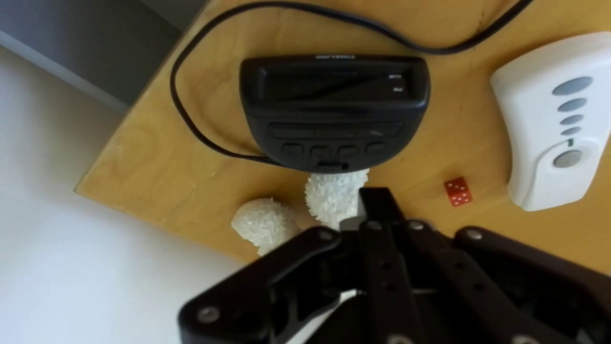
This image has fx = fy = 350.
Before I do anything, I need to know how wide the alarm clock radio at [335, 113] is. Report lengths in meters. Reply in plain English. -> The alarm clock radio at [335, 113] has a width of 0.09 m.
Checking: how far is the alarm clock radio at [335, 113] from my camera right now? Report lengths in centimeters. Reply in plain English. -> The alarm clock radio at [335, 113] lies at roughly 17 cm from the camera.
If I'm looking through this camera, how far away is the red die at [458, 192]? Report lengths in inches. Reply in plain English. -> The red die at [458, 192] sits 11 in from the camera.
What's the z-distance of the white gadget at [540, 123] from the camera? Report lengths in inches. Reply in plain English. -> Seen from the camera, the white gadget at [540, 123] lies at a depth of 8 in.
